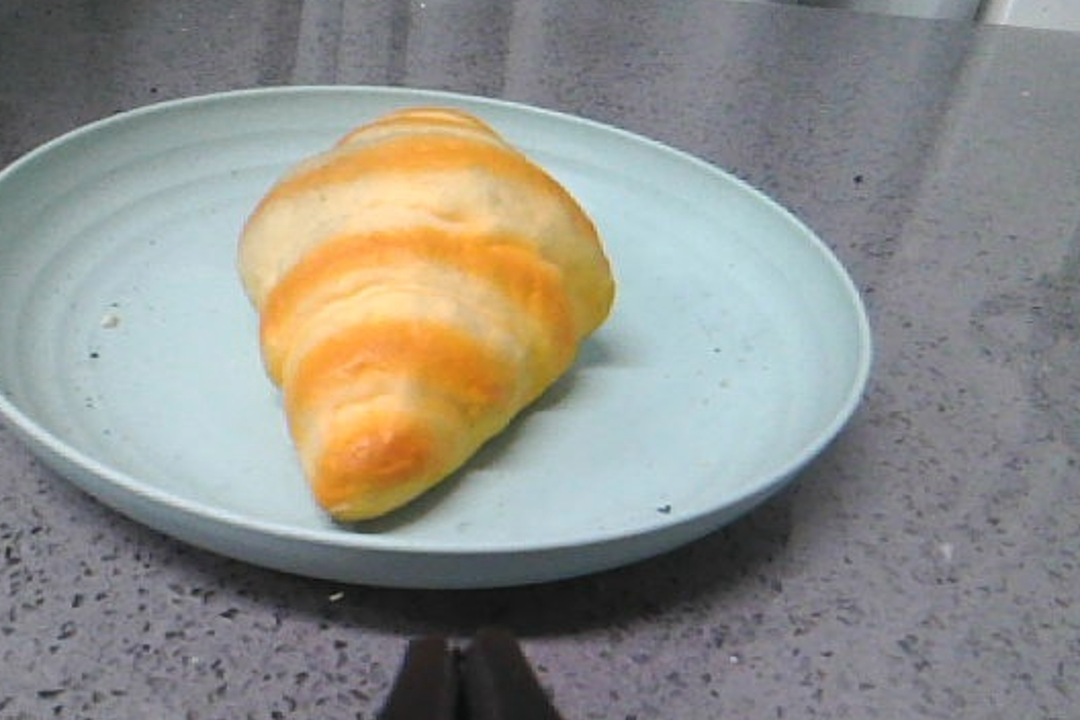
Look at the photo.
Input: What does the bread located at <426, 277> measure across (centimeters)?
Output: 7.4 centimeters
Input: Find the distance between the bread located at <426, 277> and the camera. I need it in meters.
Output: 0.194 meters
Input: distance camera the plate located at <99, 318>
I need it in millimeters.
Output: 234 millimeters
